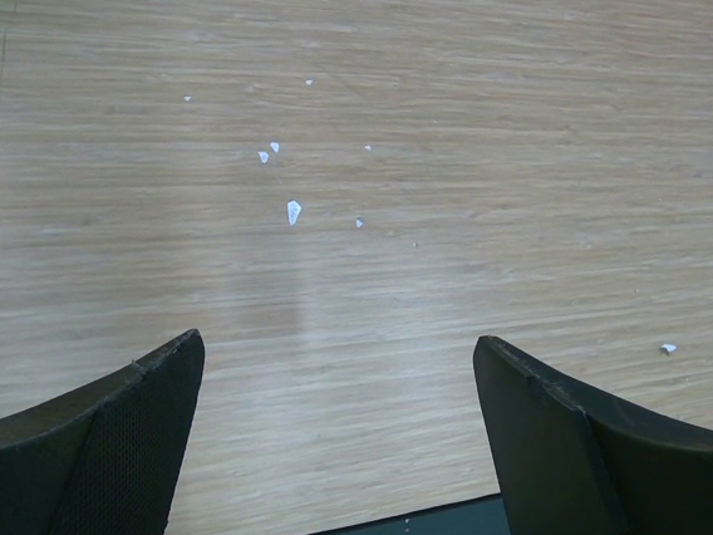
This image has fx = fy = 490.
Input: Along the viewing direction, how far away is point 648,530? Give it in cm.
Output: It's about 6.6 centimetres away.
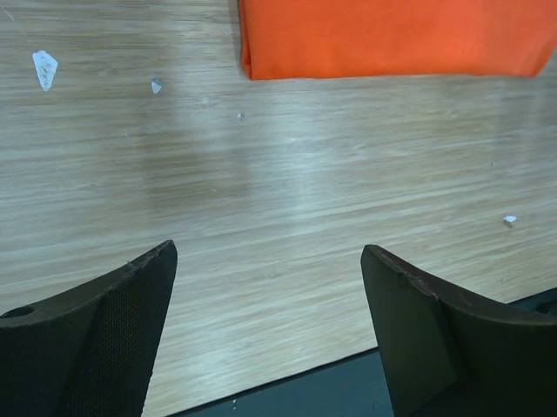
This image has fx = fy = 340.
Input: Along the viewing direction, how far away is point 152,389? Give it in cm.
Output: It's about 22.2 centimetres away.
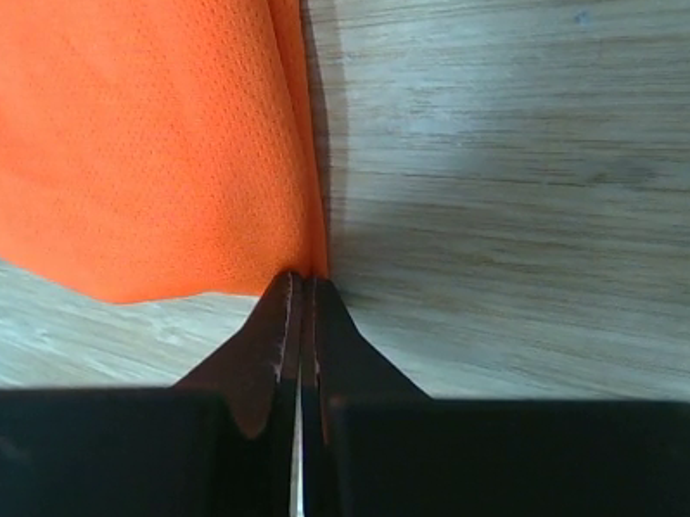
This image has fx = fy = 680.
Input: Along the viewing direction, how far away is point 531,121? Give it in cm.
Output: It's about 10.8 centimetres away.
